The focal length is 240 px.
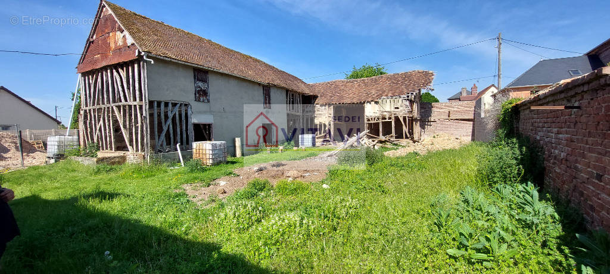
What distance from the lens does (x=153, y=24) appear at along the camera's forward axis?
13.2 m

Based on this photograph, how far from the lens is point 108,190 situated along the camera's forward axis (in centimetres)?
651

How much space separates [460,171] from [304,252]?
16.6 feet

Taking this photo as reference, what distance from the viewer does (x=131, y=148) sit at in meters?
10.7

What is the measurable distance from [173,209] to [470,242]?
5142mm

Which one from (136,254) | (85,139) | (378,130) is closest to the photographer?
(136,254)

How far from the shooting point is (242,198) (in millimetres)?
5613

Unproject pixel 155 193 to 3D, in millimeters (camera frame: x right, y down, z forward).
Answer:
(-3810, 1453, 6234)

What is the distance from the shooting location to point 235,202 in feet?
15.6

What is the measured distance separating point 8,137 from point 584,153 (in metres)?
26.3

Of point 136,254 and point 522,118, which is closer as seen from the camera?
point 136,254

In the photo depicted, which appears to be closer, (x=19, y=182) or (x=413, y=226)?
(x=413, y=226)

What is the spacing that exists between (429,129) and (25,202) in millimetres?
20937

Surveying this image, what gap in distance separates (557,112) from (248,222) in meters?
5.59

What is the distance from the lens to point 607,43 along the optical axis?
16.8m

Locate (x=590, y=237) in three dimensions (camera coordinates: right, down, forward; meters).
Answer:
(3.20, 1.13, 2.74)

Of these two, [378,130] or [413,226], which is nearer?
[413,226]

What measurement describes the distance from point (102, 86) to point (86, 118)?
2.03 meters

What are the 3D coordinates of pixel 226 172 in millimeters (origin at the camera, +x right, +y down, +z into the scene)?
(-2812, 1272, 8766)

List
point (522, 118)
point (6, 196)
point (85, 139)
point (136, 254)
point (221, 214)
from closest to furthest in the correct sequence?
point (6, 196)
point (136, 254)
point (221, 214)
point (522, 118)
point (85, 139)

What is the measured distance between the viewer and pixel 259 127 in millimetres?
16641

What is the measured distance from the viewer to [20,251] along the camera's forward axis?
3.40 meters

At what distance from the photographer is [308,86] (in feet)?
78.0
